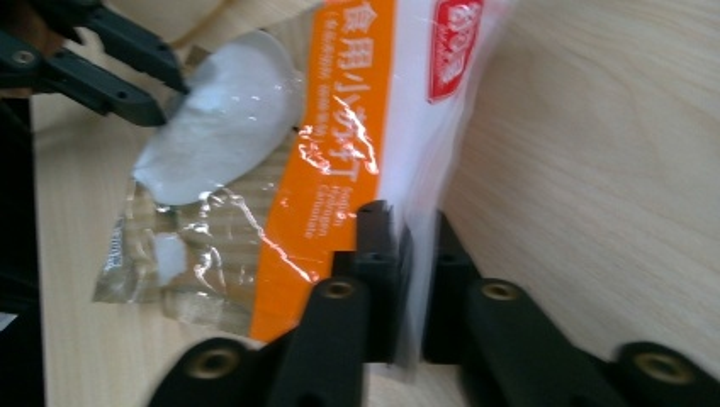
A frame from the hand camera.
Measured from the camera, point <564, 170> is 4.7 in away.
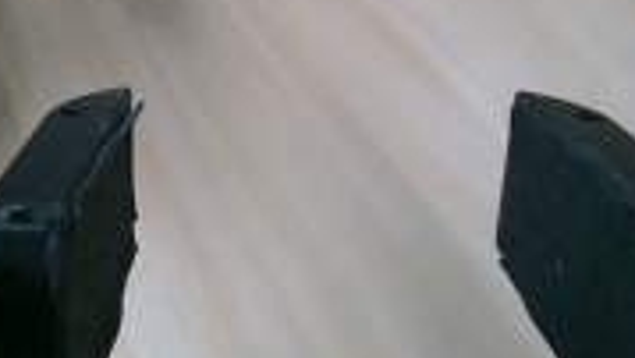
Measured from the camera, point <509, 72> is 9.3 in away.
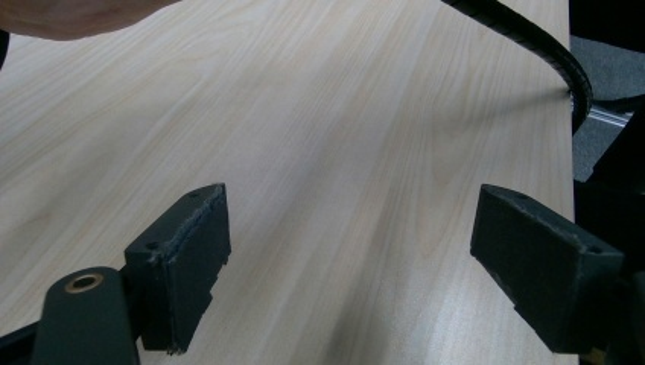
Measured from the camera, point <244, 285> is 5.6 in away.
